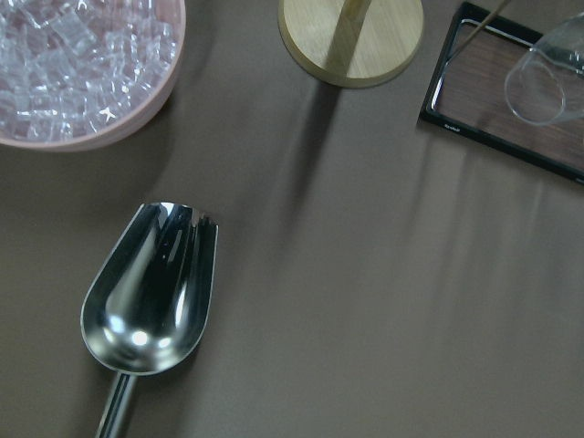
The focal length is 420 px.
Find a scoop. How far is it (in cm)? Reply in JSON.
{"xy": [144, 309], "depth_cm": 35.0}
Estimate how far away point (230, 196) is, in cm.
39.6
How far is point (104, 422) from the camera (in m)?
0.312
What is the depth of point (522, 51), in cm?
44.9
